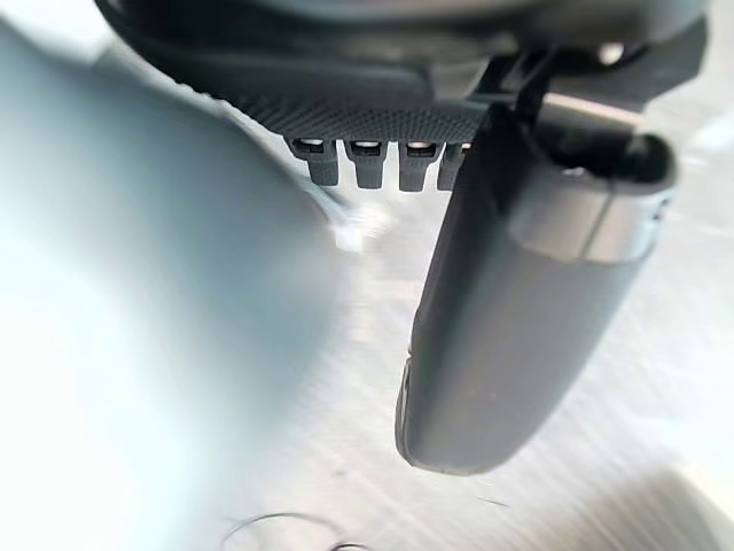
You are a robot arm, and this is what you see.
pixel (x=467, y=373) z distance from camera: 6.2 centimetres
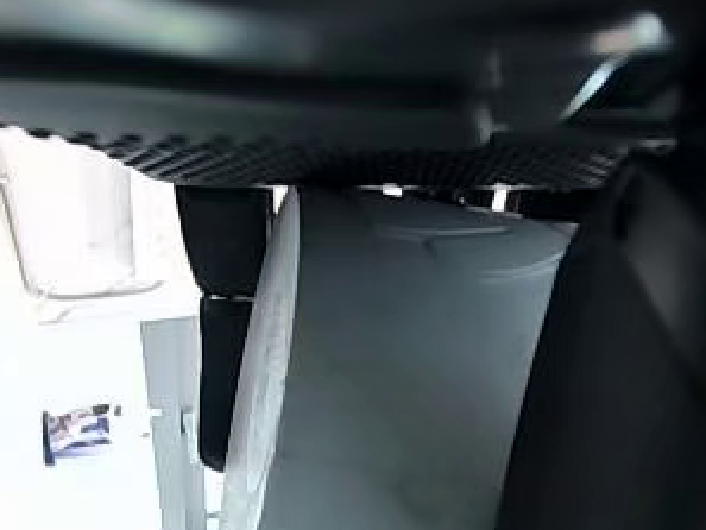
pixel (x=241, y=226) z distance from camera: 12.7 centimetres
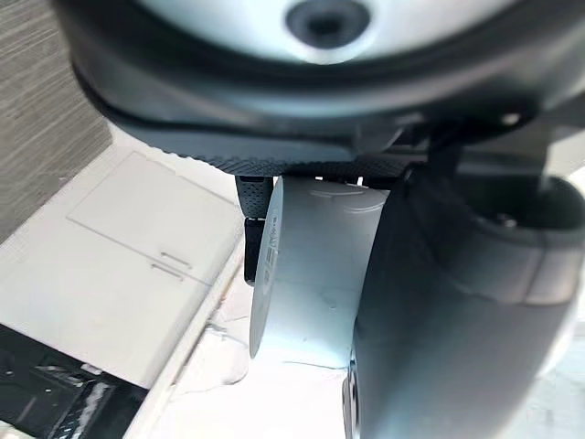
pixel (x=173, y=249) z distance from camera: 117.1 centimetres
